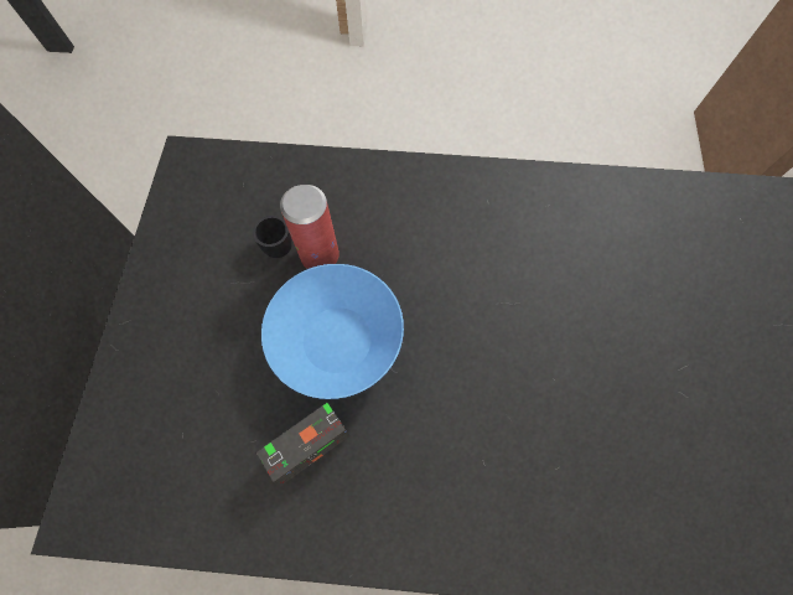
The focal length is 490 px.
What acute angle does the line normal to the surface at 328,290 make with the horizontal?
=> 43°.
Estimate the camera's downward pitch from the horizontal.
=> 68°.
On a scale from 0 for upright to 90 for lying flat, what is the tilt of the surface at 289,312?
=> 42°.
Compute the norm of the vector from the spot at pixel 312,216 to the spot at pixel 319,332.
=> 15.8 cm.
